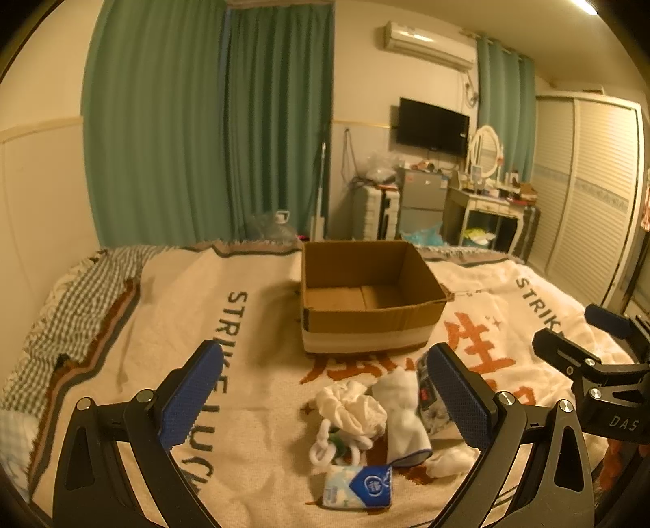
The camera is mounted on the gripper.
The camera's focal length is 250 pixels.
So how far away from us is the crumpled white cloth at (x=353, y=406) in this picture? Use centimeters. 27 centimetres
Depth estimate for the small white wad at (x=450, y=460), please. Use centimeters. 19 centimetres
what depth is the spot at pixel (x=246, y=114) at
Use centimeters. 178 centimetres
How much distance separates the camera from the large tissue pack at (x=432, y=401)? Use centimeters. 25 centimetres
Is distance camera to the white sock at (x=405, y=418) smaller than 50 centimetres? yes
